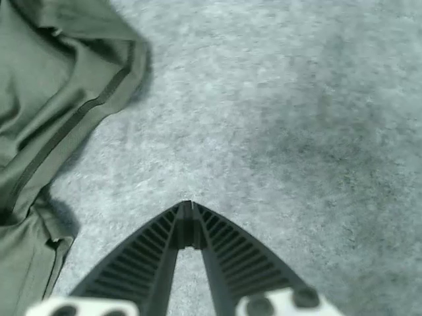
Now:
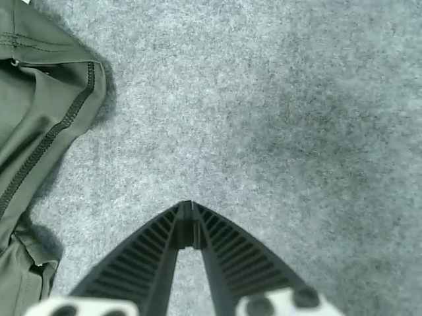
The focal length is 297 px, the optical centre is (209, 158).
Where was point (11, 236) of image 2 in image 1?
[30, 207]
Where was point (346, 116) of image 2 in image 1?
[382, 126]
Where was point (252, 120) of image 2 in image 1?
[287, 119]
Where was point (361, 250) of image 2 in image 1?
[379, 261]
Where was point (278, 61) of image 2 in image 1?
[321, 62]
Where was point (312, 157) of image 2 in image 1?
[343, 164]
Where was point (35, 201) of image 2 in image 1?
[57, 176]
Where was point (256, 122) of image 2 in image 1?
[290, 122]
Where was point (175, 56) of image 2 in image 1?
[217, 46]
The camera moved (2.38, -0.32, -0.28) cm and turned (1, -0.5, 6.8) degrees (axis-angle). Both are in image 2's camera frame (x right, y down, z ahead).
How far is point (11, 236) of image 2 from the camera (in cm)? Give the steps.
In image 1: (30, 207)
Lens distortion: small
With the camera's turn undone = (30, 207) rotated by (-1, 0.5, -6.8) degrees = (40, 233)
Disparity in x = 40 - 11 = 29 px
Pixels from centre = 40 - 209 = -169 px
Depth = (focal length × move right - pixels from centre × move ahead) / disparity = (297 × 2.38 - (-169) × (-0.28)) / 29 = (706.86 - 47.32) / 29 = 659.54 / 29 = 22.7 cm
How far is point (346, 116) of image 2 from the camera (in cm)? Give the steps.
In image 1: (382, 126)
Lens distortion: small
With the camera's turn undone = (382, 126) rotated by (-1, 0.5, -6.8) degrees = (380, 111)
Disparity in x = 380 - 346 = 34 px
Pixels from centre = 380 - 209 = 171 px
Depth = (focal length × move right - pixels from centre × move ahead) / disparity = (297 × 2.38 - 171 × (-0.28)) / 34 = (706.86 - (-47.88)) / 34 = 754.74 / 34 = 22.2 cm
